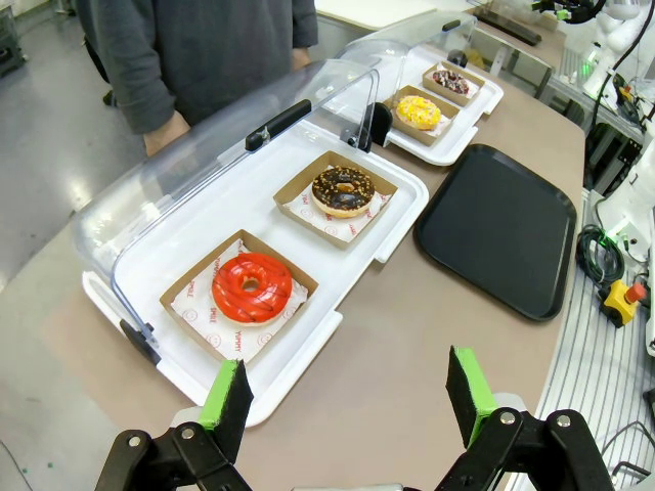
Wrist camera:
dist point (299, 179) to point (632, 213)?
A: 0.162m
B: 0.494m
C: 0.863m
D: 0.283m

C

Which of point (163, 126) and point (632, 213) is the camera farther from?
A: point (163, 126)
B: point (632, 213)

B

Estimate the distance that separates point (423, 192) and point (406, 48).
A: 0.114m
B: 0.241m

B

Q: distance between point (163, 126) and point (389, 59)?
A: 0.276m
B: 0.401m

B

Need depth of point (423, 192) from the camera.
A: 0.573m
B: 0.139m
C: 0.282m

A

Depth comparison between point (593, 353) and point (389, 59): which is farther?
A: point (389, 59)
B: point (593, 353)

B

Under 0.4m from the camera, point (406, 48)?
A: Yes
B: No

B

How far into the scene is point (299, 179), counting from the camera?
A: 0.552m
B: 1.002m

A

